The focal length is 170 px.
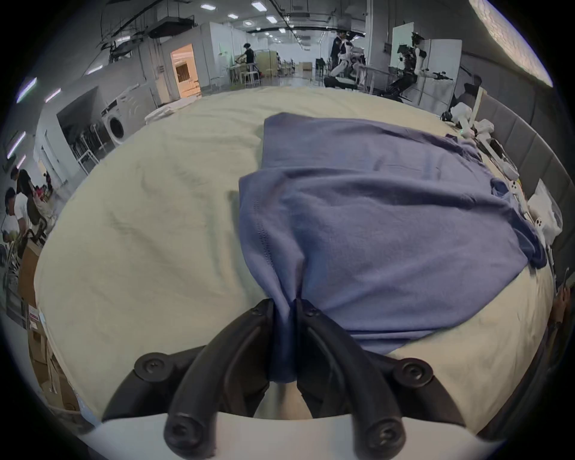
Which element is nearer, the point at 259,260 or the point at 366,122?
the point at 259,260

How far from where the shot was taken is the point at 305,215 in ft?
0.532

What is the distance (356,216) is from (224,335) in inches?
6.11

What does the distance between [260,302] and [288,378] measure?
6.5 cm

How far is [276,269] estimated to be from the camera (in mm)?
140

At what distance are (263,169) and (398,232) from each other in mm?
170

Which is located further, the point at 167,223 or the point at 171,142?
the point at 171,142

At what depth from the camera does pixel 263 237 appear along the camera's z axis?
5.93 inches

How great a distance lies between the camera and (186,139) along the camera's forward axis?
0.886ft

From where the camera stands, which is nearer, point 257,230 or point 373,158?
point 257,230

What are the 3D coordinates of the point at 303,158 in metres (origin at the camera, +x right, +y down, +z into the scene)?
(0.022, -0.106, 0.236)

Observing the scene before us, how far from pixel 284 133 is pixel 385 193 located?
211mm

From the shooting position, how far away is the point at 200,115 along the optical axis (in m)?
0.384

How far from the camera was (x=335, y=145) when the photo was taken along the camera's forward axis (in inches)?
10.10

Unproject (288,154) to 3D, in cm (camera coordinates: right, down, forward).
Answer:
(0.1, -11.7, 24.4)

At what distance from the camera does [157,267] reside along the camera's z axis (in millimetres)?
117

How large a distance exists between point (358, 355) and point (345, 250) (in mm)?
89

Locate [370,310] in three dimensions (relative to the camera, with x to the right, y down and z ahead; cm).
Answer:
(6.7, 6.6, 12.0)

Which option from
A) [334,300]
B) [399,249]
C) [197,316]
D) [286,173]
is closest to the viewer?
[197,316]

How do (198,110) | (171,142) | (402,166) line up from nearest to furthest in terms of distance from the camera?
1. (402,166)
2. (171,142)
3. (198,110)

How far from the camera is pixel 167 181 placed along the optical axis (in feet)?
0.611

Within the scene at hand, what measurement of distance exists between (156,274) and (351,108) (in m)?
0.531

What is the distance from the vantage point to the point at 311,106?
0.353m
